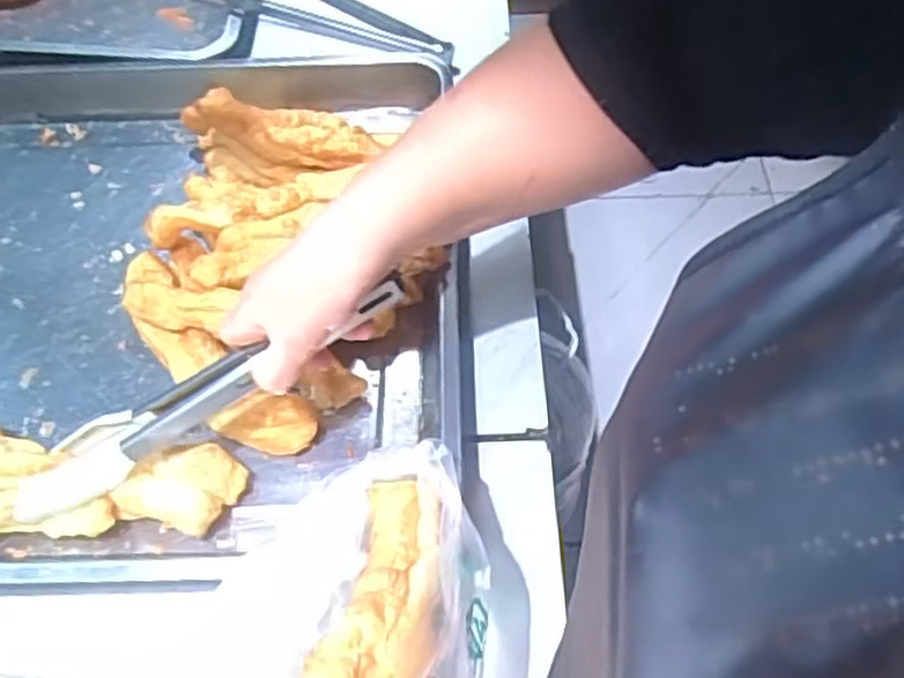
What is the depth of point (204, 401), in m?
0.510
